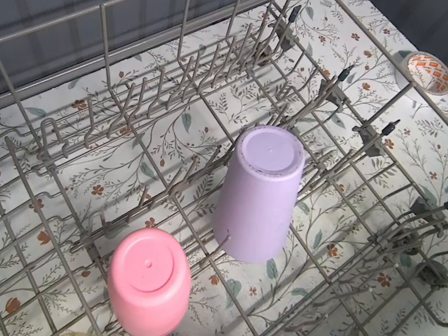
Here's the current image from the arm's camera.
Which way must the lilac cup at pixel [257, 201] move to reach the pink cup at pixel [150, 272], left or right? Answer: left
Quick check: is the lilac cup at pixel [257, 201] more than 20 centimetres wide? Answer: Nope.
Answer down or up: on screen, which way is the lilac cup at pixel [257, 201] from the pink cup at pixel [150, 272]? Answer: up
